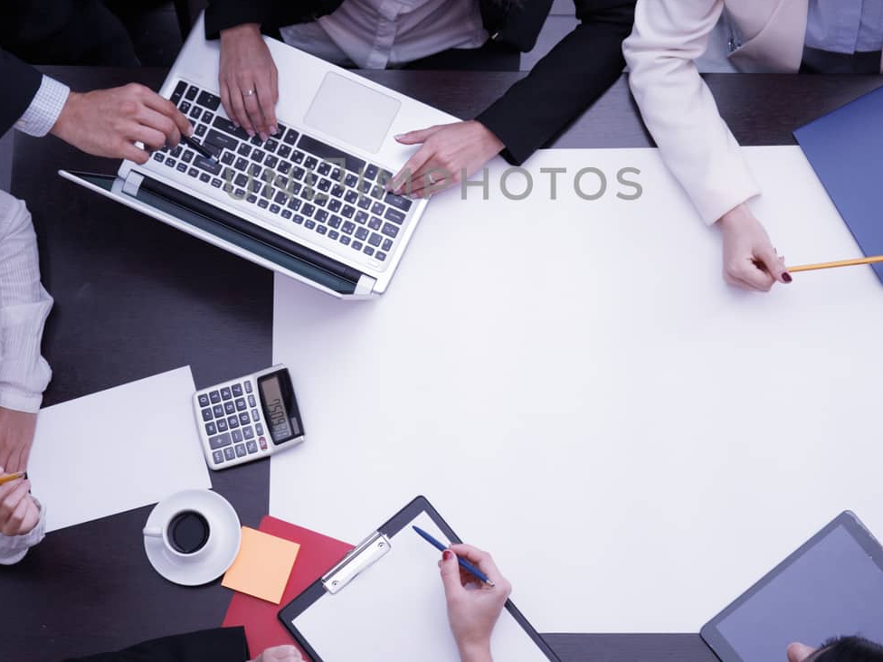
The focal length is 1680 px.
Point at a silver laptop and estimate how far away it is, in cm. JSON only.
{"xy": [285, 174], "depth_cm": 188.5}
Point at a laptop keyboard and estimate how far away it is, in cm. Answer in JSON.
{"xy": [289, 176], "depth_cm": 188.3}
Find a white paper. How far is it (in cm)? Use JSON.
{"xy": [630, 396], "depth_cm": 182.8}
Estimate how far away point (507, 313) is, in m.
1.86
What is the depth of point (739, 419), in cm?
181.3
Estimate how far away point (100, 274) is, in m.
1.89
